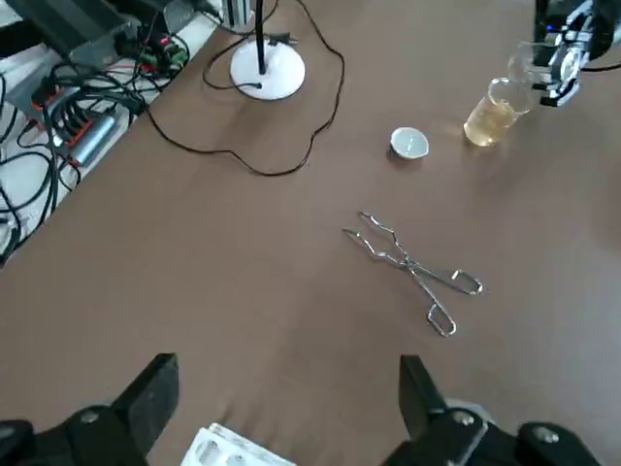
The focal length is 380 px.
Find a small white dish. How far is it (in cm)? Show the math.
Location: (410, 145)
Opposite edges: (391, 143), (428, 143)
Span in the image = 428 - 391 = 37 px
Real span ≈ 6.7 cm
Depth = focal length · real span / span in the image = 380 · 6.7 / 37 = 68.8 cm
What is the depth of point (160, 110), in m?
0.651
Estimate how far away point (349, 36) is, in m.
0.770
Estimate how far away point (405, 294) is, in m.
0.574
